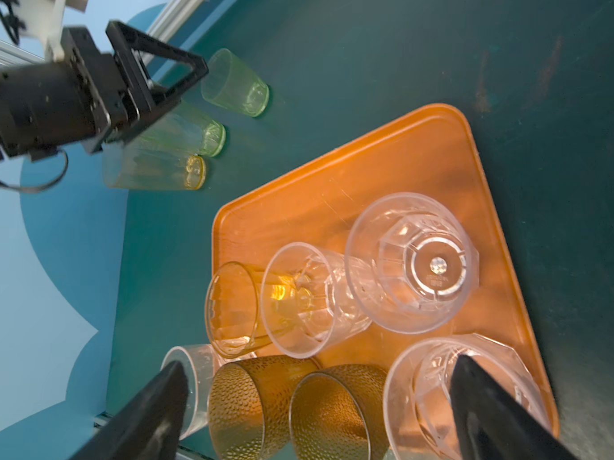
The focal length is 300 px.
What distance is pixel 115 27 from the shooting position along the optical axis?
221 mm

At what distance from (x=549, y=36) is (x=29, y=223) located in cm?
90.3

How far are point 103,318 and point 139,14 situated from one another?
2.074 ft

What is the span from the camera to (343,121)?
0.357m

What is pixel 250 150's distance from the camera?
0.470 m

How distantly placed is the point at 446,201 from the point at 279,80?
310mm

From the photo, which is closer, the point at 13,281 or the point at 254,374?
the point at 254,374

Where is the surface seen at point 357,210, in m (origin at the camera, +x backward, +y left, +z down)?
(-0.328, -0.056, -0.021)

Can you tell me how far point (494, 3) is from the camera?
0.261 metres

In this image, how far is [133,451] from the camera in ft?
0.245

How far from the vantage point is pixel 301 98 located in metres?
0.410

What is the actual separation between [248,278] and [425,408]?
17.9cm

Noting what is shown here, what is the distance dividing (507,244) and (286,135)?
11.65 inches

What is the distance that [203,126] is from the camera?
0.502 metres

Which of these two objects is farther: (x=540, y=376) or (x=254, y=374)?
(x=254, y=374)

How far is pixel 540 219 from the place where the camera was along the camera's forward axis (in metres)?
0.226

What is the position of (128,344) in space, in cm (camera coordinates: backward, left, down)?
(-64.7, 36.6, 21.7)

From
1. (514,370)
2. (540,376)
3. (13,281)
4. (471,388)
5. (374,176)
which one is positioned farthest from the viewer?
(13,281)

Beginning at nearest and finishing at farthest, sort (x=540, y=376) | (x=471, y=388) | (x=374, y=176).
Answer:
(x=471, y=388) → (x=540, y=376) → (x=374, y=176)

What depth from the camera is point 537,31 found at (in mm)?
237

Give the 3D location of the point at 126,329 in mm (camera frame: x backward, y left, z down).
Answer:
(-665, 383, 195)

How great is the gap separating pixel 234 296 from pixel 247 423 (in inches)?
4.15

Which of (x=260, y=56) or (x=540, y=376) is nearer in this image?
(x=540, y=376)
